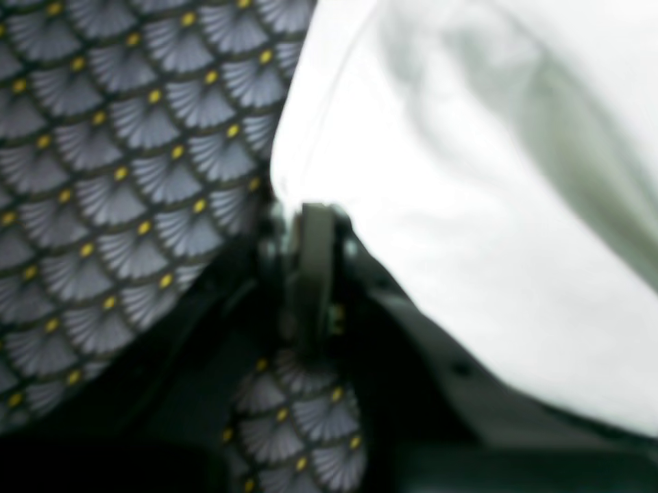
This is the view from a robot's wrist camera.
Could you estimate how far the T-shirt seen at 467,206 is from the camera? 17.8 cm
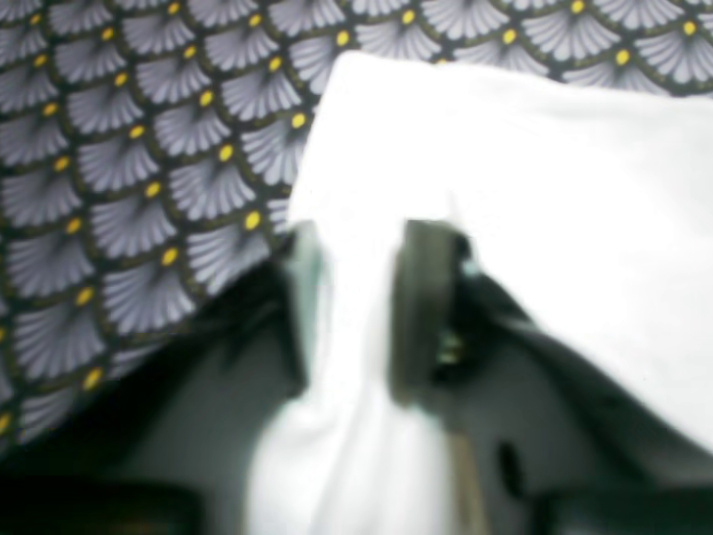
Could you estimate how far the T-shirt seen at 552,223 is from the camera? 12.1 cm
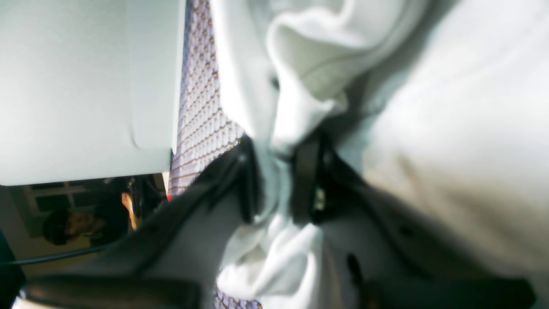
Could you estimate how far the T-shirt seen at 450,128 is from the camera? 7.5 cm
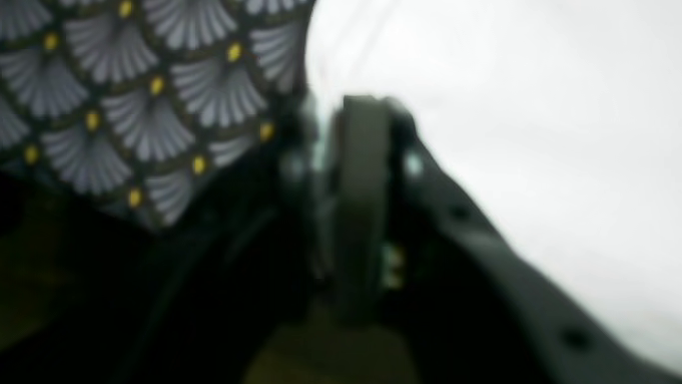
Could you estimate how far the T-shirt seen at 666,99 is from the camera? 15.6 cm
